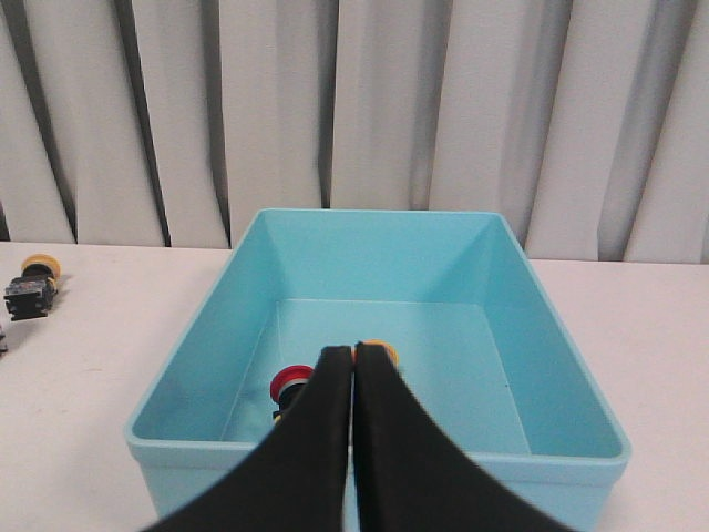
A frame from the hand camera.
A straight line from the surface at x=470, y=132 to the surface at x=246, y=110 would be 9.7 in long.
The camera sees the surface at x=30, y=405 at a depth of 17.1 in.
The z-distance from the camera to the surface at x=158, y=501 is 11.4 in.
